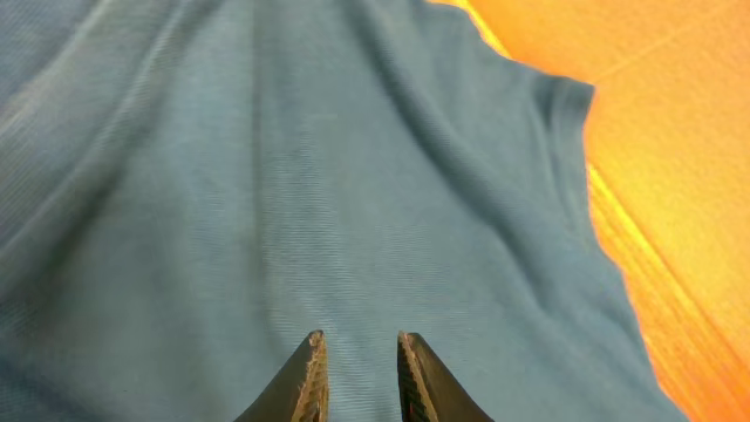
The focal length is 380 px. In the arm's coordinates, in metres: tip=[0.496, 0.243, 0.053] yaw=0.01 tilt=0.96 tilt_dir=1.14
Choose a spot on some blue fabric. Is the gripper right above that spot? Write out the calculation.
Blue fabric: pixel (293, 169)
Spot straight below the gripper: (290, 356)
Gap right in the picture ≈ -0.007 m
Gap up in the picture ≈ 0.075 m
Picture right, in the arm's axes = (cos(yaw), sin(yaw)) = (cos(0.01), sin(0.01)) = (1.000, 0.010)
Picture up, in the arm's axes = (-sin(yaw), cos(yaw)) = (-0.010, 1.000)
Move = gap right * picture right + gap up * picture up = -0.007 * (1.000, 0.010) + 0.075 * (-0.010, 1.000) = (-0.008, 0.075) m
New position = tip + move = (0.496, 0.243) + (-0.008, 0.075) = (0.488, 0.318) m
Distance to move = sqrt((-0.008)^2 + 0.075^2) = 0.075 m
Lined up (within 0.02 m)? 0.075 >= 0.02, so no
